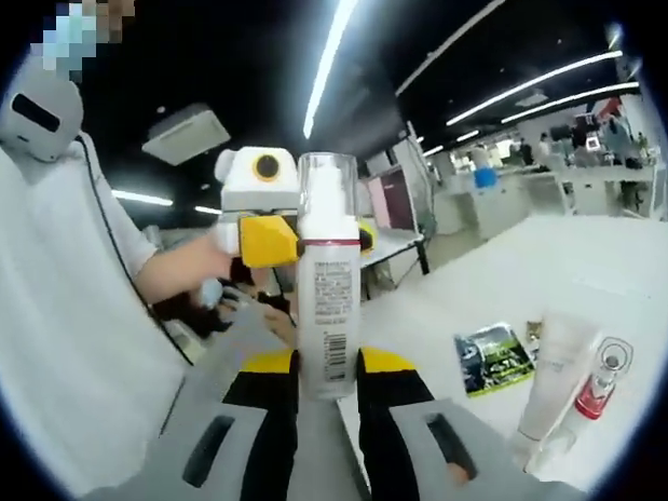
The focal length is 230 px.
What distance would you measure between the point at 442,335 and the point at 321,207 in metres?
0.430

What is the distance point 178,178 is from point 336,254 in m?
4.349

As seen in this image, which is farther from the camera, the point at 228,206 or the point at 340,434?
the point at 340,434

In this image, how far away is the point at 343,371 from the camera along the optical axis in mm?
100

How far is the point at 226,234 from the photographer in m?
0.135

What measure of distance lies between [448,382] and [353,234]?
0.332 metres

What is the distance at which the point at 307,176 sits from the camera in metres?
0.102

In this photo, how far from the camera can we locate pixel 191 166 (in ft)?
10.246

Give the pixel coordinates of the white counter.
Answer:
(591,259)

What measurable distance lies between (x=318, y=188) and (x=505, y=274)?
2.119 feet

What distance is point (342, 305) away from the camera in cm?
10.1

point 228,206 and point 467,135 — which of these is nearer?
point 228,206

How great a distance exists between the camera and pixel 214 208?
4.706 m

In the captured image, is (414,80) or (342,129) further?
(414,80)

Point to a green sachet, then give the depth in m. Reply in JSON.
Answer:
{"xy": [492, 359], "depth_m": 0.281}

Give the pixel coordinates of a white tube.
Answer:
(550, 382)

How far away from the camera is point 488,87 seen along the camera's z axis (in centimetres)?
271.7

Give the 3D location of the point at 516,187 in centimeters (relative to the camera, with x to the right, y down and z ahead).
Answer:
(198.5, -68.1, 183.1)

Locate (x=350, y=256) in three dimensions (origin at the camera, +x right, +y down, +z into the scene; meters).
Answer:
(0.007, 0.003, 0.104)

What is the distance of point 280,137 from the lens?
3281mm
